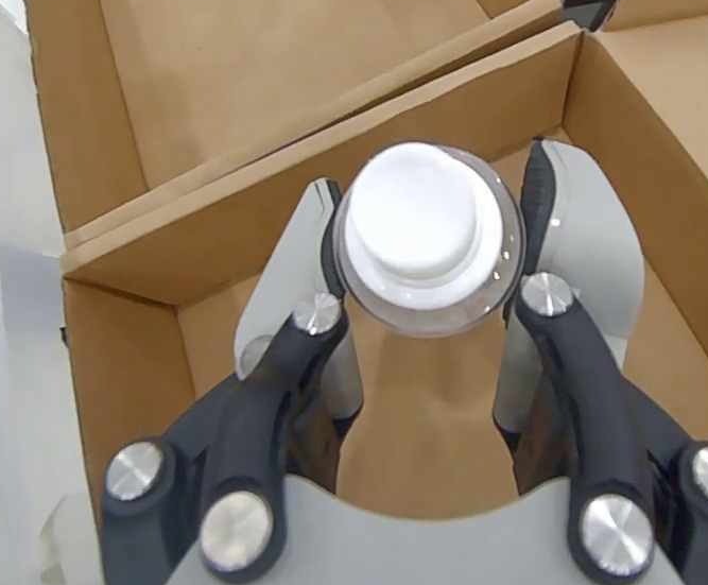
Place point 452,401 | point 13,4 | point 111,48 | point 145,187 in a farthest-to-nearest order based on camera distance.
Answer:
1. point 13,4
2. point 111,48
3. point 145,187
4. point 452,401

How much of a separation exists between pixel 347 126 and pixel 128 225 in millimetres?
86

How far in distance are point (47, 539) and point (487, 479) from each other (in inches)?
5.55

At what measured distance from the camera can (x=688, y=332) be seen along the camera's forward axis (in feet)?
0.63

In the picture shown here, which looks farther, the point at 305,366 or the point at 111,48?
the point at 111,48

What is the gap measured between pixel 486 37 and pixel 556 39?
1.03 inches

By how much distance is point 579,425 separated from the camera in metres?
0.07

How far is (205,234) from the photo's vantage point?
0.21 metres

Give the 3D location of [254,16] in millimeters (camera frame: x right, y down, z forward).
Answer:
(-62, -160, 286)

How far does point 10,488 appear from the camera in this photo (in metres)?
0.16

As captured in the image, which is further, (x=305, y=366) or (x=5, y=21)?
(x=5, y=21)

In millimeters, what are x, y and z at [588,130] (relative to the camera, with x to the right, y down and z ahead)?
(98, -68, 196)

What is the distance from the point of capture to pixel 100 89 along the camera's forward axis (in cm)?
27.8

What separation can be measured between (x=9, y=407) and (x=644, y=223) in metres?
0.22

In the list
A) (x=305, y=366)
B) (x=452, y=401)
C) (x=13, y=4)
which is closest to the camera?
(x=305, y=366)

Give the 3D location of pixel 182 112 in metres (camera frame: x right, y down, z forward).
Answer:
(-0.096, -0.099, 0.286)

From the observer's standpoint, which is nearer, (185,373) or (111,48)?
(185,373)

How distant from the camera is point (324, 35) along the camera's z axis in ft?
0.89

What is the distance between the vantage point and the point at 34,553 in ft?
0.51

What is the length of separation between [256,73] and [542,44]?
172 millimetres

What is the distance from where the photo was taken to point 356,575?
0.06m

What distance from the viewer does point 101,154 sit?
0.25 m

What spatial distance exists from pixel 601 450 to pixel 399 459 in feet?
0.53
